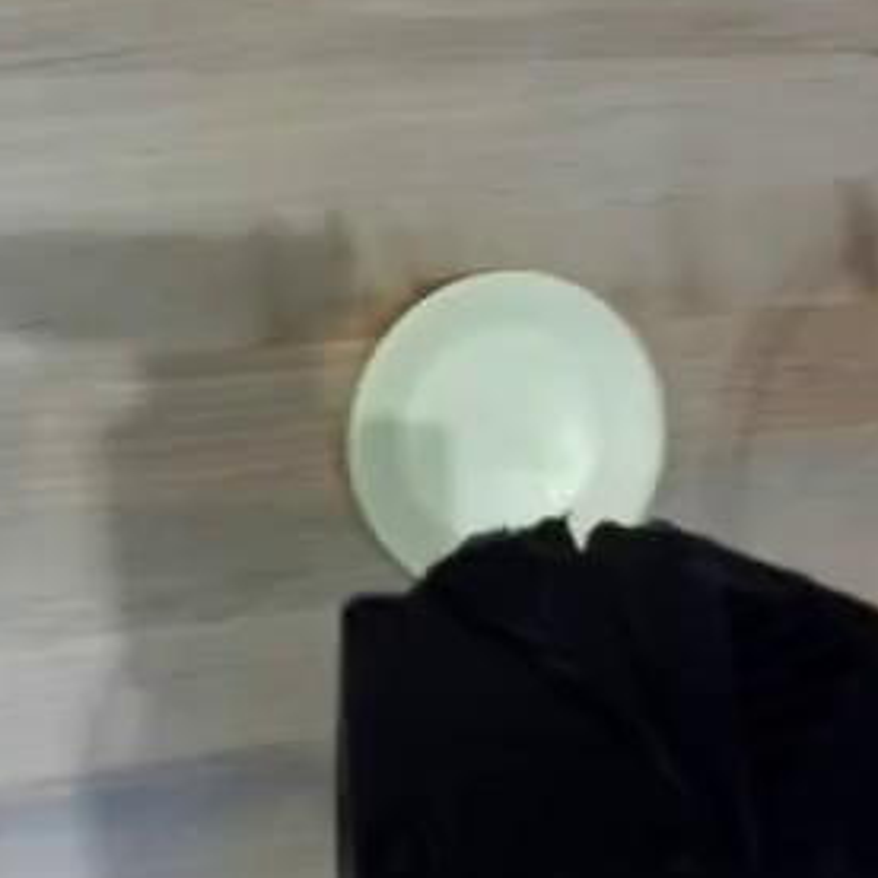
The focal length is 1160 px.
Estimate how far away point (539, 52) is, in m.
0.402
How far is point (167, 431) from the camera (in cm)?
38.7
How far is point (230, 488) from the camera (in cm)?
39.3
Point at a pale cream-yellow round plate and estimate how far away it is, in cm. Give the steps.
Location: (504, 437)
Opposite edges: (349, 447), (656, 376)
Span in pixels = √((656 − 349)² + (447 − 376)²) = 315 px
Actual span ≈ 11.4 cm
Depth = focal length × actual span ÷ span in pixels = 1160 × 11.4 ÷ 315 = 42.0 cm
